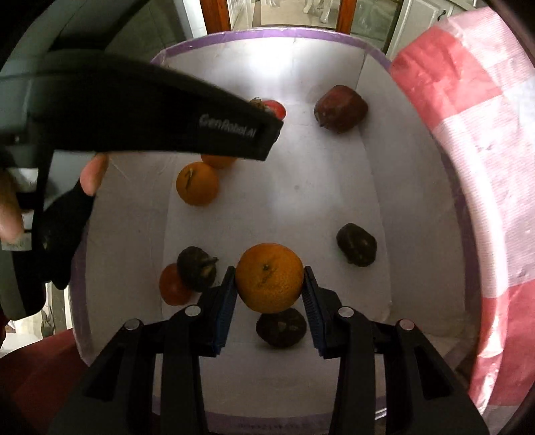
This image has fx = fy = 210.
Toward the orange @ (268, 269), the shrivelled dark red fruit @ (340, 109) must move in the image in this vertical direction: down.
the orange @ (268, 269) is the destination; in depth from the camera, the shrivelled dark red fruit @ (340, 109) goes closer
